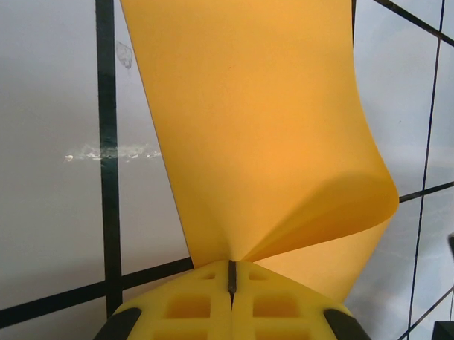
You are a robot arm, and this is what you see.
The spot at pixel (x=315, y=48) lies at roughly 11 centimeters from the camera.
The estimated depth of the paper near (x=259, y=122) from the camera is 10 centimeters.
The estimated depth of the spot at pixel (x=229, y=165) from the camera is 9 centimeters.
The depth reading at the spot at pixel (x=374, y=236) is 16 centimeters.
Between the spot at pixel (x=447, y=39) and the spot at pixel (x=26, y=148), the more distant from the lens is the spot at pixel (x=447, y=39).
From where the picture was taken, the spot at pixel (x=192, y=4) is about 8 centimeters away.
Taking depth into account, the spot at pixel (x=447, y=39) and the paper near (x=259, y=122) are 18 centimeters apart.
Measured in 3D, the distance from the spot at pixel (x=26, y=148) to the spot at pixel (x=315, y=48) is 10 centimeters.
